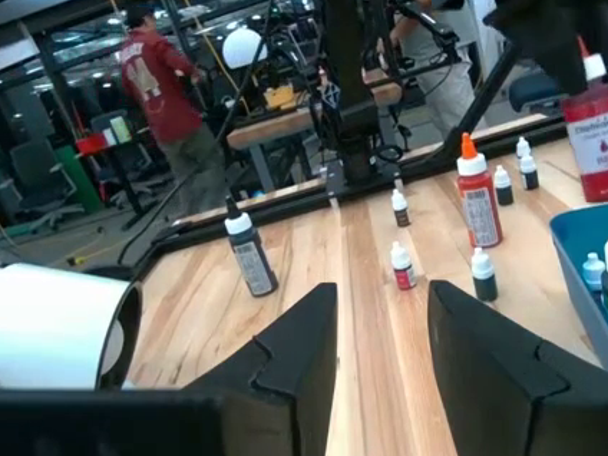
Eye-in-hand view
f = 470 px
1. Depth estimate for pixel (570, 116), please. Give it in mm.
304
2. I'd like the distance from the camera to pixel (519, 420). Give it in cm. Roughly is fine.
6
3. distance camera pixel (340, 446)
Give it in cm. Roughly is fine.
31
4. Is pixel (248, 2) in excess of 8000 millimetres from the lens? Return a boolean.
False
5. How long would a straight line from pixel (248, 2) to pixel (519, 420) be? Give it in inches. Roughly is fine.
155
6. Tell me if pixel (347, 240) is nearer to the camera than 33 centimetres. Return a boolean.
False
